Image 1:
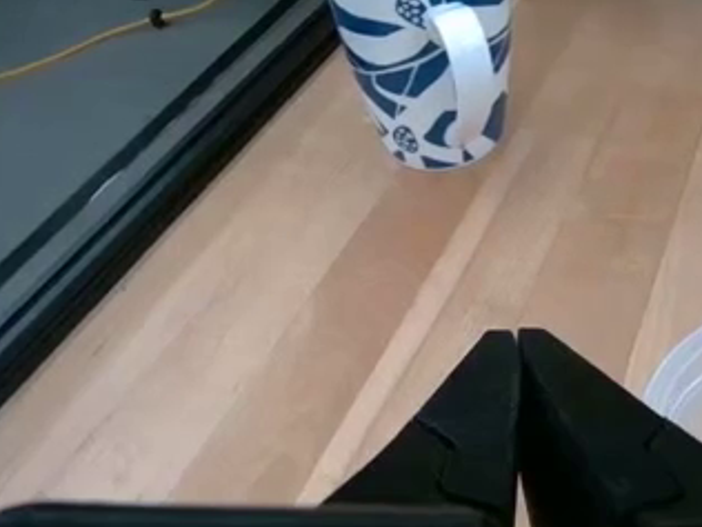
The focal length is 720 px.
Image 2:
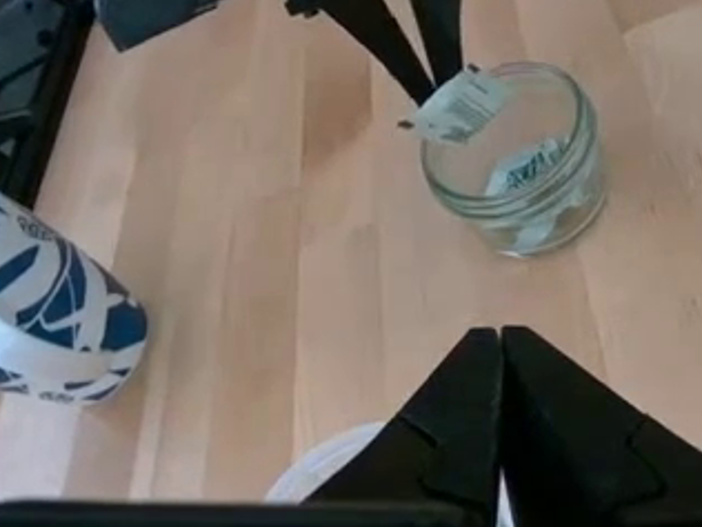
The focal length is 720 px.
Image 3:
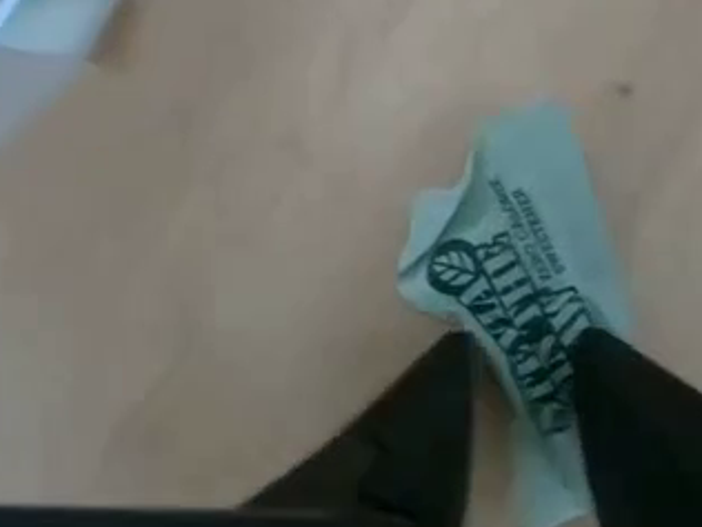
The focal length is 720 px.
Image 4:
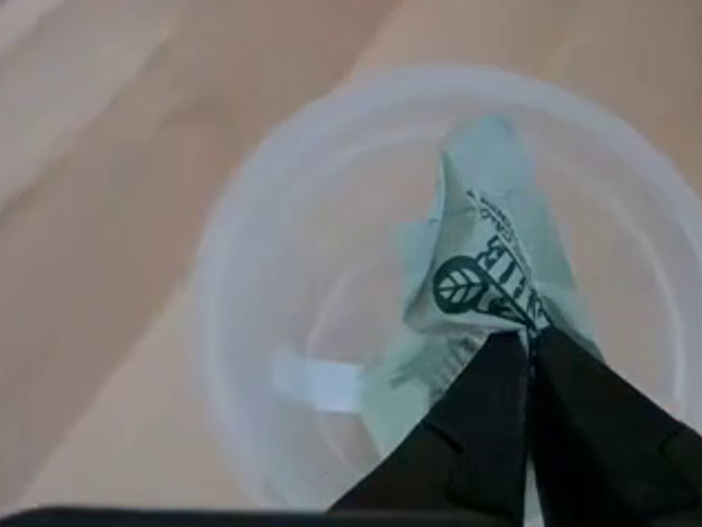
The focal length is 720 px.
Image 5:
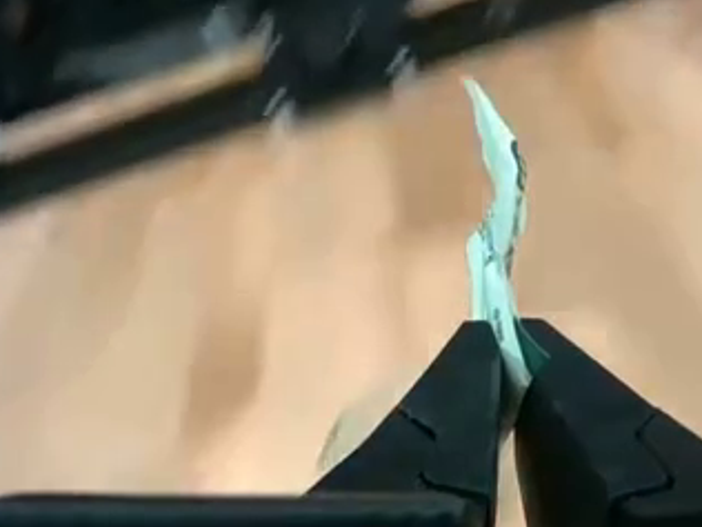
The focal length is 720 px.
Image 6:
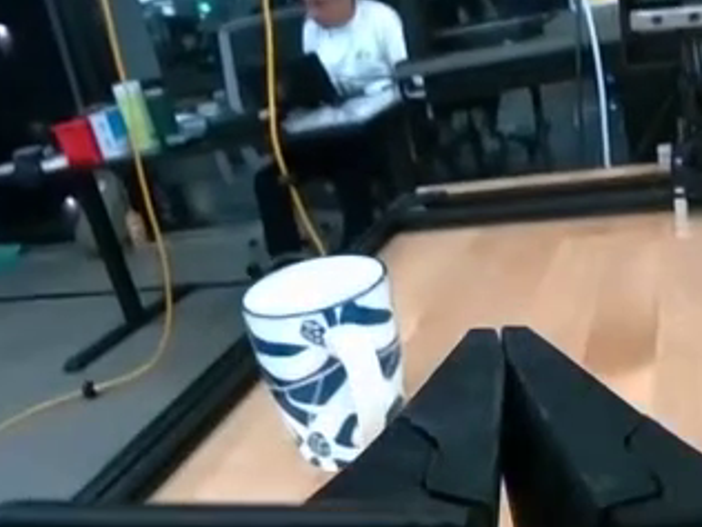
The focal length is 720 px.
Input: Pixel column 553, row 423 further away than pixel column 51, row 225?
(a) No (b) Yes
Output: (a)
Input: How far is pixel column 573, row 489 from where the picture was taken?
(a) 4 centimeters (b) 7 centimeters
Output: (b)
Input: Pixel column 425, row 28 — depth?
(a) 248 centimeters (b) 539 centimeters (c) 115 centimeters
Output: (c)
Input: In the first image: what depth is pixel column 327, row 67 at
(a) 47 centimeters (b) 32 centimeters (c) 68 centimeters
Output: (a)
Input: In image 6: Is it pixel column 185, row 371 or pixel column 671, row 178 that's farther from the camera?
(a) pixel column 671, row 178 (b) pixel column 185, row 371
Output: (b)
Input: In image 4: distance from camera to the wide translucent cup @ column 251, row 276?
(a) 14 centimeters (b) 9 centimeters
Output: (a)
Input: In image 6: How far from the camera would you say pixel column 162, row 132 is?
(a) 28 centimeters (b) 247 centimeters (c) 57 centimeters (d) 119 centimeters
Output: (b)
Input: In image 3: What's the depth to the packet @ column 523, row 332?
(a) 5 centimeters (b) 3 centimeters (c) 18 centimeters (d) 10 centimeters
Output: (d)
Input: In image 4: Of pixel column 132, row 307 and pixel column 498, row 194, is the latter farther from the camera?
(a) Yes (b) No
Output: (b)
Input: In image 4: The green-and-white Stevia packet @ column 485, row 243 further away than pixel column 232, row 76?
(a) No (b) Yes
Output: (a)
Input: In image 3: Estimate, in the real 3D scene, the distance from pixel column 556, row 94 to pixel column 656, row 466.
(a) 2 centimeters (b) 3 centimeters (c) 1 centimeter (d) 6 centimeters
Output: (d)
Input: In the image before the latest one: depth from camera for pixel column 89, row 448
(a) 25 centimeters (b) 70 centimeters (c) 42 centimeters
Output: (c)
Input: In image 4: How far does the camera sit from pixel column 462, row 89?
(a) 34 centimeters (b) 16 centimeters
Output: (b)
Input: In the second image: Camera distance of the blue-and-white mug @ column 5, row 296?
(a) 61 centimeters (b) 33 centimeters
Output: (b)
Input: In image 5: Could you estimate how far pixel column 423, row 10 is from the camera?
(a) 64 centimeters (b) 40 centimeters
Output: (a)
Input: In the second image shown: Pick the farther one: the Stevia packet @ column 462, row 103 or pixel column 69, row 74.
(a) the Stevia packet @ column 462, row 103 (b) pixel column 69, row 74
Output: (b)
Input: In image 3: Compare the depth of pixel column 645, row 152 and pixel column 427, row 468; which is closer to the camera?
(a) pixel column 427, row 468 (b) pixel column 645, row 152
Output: (a)
